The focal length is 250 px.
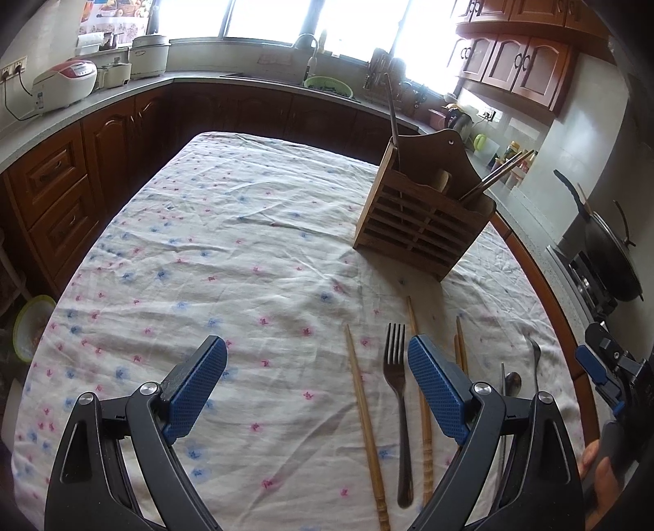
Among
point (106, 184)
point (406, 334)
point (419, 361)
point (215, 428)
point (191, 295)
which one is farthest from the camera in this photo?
point (106, 184)

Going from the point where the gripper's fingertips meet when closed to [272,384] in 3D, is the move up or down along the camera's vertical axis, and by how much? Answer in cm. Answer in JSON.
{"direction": "down", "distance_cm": 5.6}

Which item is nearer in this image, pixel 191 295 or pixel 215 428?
pixel 215 428

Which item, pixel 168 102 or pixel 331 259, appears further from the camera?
pixel 168 102

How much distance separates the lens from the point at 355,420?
0.175 m

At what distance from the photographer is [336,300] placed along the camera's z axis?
25.7 centimetres

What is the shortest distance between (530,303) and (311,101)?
4.196ft

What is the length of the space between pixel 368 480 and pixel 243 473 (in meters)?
0.094

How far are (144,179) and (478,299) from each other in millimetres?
1498

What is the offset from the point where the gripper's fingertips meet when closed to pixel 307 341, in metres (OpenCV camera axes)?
(-0.006, 0.029, 0.085)

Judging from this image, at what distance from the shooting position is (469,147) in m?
1.266

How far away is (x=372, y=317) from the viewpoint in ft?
0.829

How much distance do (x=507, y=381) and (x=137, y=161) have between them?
1510 millimetres

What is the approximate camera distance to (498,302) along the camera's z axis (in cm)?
33.5

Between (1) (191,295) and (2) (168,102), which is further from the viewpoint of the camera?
(2) (168,102)

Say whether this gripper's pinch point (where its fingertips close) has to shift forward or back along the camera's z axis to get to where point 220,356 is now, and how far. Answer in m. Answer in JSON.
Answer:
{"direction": "back", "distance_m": 0.028}

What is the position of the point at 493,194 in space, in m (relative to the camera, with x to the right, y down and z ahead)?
(0.579, -0.239, 0.640)

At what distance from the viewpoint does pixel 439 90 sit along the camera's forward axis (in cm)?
150.9

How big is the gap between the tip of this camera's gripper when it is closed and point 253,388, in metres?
0.086

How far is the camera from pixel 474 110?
1.340 m

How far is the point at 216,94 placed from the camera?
1048mm

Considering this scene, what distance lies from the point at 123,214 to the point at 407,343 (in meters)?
0.377

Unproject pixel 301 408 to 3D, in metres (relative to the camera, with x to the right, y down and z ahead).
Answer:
(-0.010, 0.108, 0.173)

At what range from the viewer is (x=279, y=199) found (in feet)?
1.171

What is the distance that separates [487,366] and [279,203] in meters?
0.356

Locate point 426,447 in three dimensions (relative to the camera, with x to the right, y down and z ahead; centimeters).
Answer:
(9.8, 15.8, 16.4)

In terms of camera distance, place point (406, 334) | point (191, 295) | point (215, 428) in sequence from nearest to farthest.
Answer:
point (215, 428) < point (191, 295) < point (406, 334)
